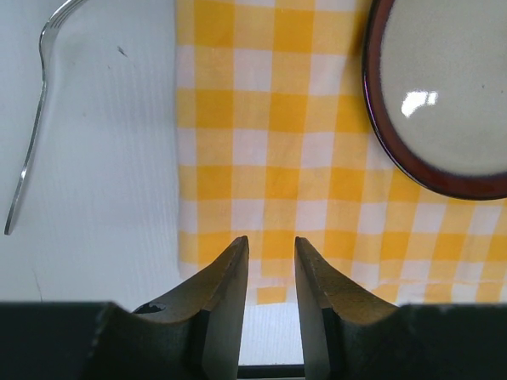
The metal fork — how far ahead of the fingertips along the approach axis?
13.1 cm.
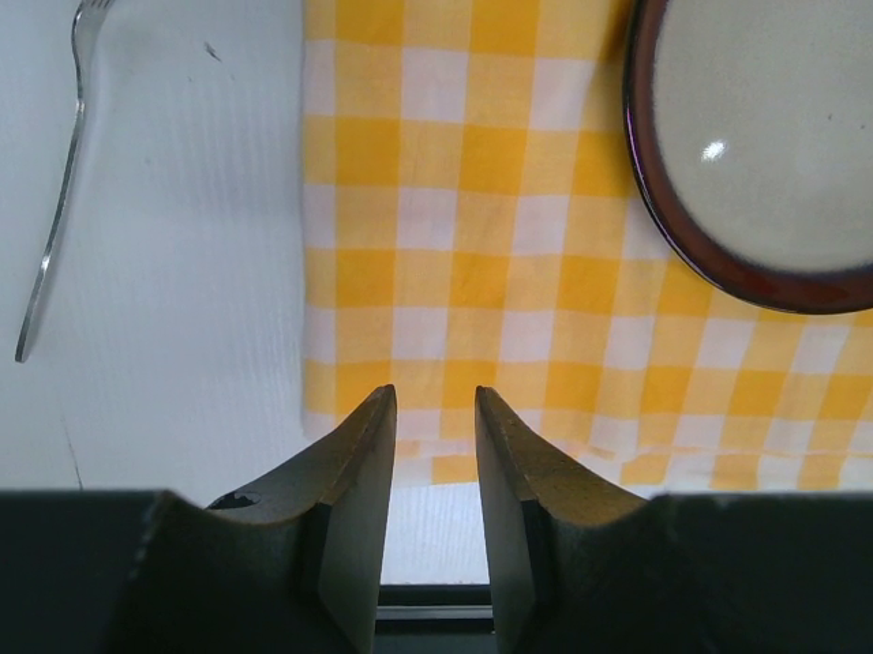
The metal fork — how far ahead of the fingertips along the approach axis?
12.7 cm.
